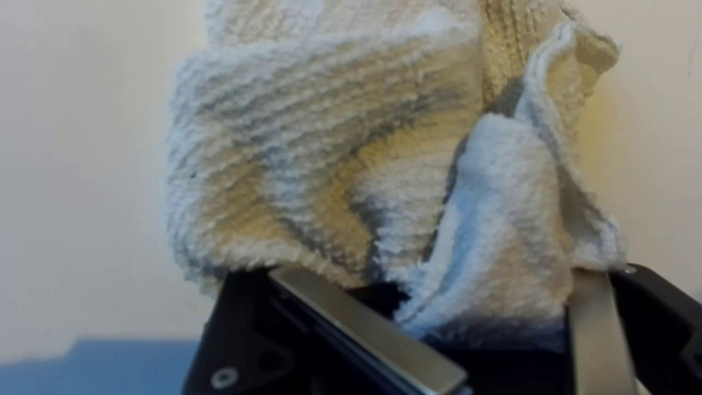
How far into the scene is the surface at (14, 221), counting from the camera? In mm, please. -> ~119 mm
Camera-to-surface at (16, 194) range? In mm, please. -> ~120 mm
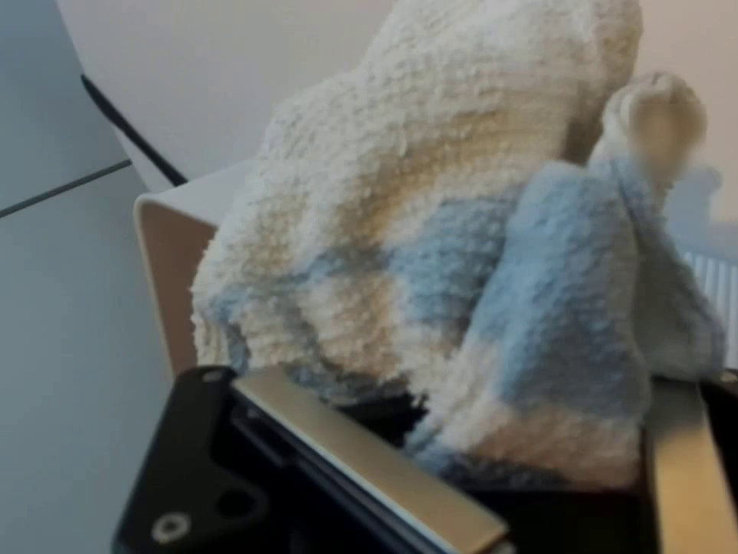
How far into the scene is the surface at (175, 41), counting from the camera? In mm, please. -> ~526 mm
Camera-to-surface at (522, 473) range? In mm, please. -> ~95 mm
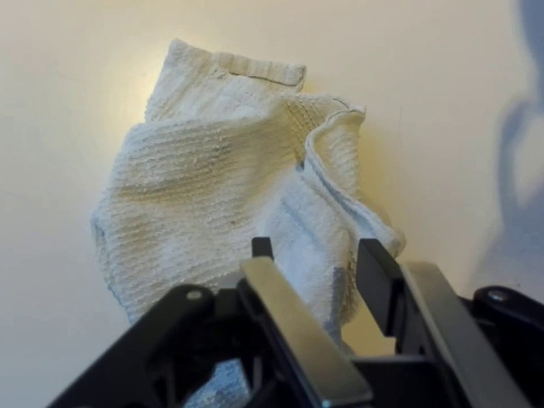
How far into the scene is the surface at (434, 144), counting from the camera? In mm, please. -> ~313 mm
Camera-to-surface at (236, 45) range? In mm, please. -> ~285 mm
